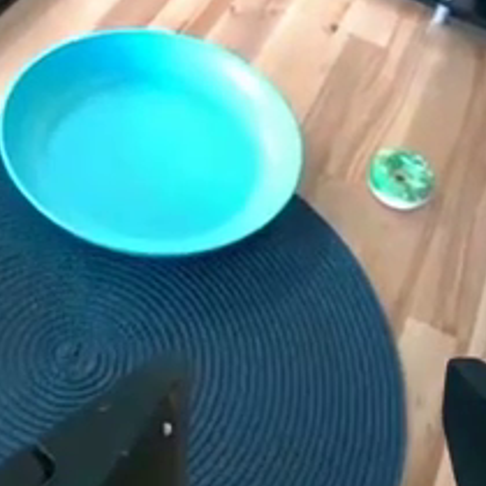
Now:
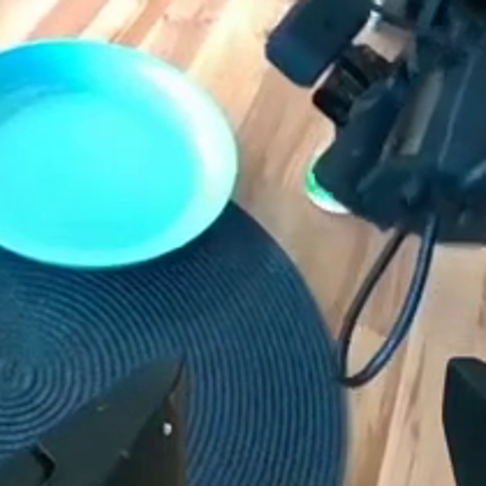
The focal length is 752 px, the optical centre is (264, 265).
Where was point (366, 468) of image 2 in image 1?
[425, 465]
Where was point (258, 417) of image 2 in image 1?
[316, 410]
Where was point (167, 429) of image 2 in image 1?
on the gripper
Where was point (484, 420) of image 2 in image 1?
on the gripper
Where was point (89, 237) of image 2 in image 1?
[153, 225]
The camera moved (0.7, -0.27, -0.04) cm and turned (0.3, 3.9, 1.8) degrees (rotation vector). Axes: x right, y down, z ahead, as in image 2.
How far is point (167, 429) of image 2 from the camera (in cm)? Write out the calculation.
Match in image 1: it moves with the camera, so can't triangulate
Estimated depth ~ 8.7 cm
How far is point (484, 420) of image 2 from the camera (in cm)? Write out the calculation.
Match in image 1: it moves with the camera, so can't triangulate
Estimated depth ~ 9.3 cm
